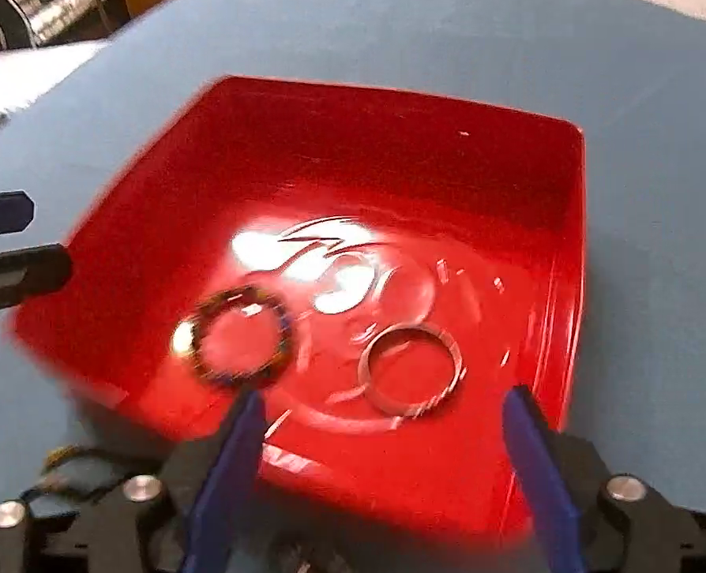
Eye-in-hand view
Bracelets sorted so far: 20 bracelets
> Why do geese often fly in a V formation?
Flying in a V helps geese save energy by using the lift from the bird ahead.
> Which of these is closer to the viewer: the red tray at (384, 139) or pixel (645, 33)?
The red tray at (384, 139)
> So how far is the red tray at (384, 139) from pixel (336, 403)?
Around 16.9 cm
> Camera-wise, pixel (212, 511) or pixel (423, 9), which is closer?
Pixel (212, 511)
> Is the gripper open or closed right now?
Open
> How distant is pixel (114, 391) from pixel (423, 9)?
Around 53.5 cm
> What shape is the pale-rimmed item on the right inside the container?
A round ring
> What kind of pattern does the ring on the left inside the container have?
Multicoloured, beaded-looking
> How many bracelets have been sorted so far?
20 bracelets
